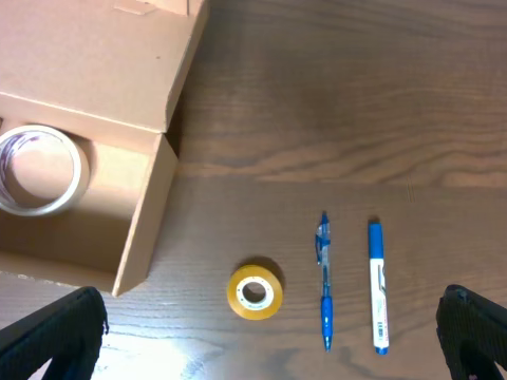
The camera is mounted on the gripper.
With the least rotation, the arm should get the white roll off the edge of the image. Should the camera yaw right or left?
Right.
Suppose the picture is rotated 180 degrees. Which side of the gripper would the white roll then be on, left or right?
Right.
